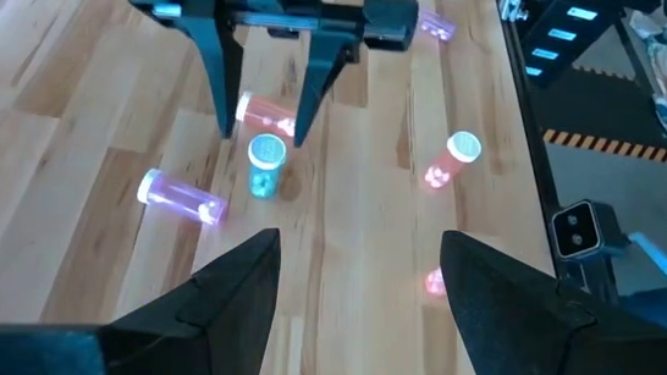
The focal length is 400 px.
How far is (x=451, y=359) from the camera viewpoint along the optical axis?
309 mm

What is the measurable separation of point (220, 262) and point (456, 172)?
306 millimetres

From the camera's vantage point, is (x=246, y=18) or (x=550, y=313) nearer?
(x=550, y=313)

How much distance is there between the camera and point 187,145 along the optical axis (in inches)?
13.44

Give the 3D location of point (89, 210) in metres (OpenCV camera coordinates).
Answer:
(-0.186, 0.018, 0.299)

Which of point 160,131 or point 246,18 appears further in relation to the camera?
point 160,131

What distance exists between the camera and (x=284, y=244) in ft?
1.052

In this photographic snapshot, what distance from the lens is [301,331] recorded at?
29.4 centimetres

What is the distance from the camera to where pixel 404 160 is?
384mm

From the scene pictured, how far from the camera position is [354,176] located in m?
0.364

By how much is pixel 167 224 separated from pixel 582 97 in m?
2.052

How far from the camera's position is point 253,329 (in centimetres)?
8.1

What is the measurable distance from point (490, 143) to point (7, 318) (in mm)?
434

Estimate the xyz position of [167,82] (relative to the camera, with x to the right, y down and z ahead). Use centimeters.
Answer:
(-15.5, -9.8, 36.6)

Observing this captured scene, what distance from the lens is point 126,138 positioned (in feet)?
1.089

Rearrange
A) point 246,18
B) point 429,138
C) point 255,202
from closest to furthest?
point 246,18 < point 255,202 < point 429,138

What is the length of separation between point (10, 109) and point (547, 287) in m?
0.402

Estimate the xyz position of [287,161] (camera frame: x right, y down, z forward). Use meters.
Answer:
(-0.041, -0.023, 0.356)

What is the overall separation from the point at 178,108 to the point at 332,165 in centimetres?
14.9

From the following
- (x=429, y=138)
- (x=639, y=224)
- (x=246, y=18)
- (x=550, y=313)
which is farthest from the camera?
(x=639, y=224)

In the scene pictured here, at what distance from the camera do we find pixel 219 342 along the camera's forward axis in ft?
0.203

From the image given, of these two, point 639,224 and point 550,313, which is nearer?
point 550,313

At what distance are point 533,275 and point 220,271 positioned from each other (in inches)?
2.42
